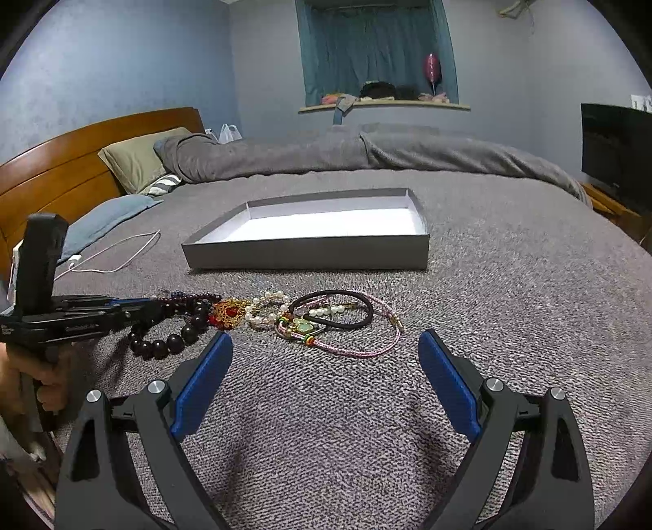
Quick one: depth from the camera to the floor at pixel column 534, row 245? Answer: This photo doesn't show any floor.
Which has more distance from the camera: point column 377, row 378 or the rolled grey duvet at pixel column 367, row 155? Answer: The rolled grey duvet at pixel column 367, row 155.
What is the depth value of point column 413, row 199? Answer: About 0.345m.
